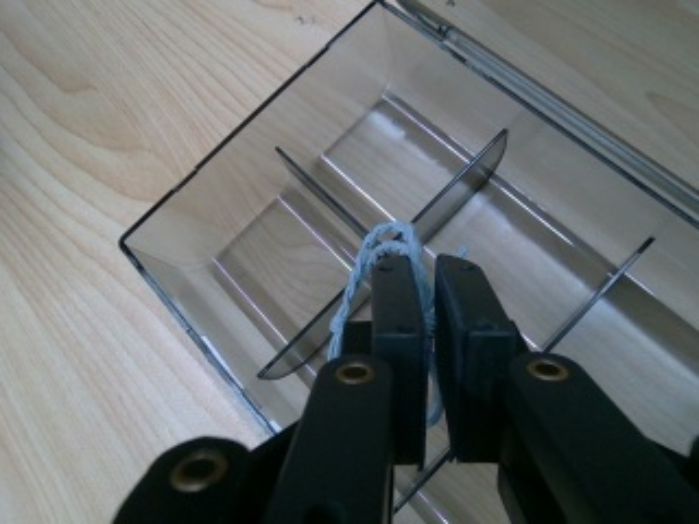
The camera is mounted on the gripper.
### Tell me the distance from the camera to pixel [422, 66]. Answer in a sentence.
From where the picture was taken, pixel [422, 66] is about 19.5 cm away.

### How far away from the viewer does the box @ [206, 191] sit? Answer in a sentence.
The box @ [206, 191] has a depth from the camera of 17.3 cm.

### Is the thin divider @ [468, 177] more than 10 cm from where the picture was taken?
Yes.

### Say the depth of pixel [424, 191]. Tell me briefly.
The picture puts pixel [424, 191] at a depth of 18.9 cm.

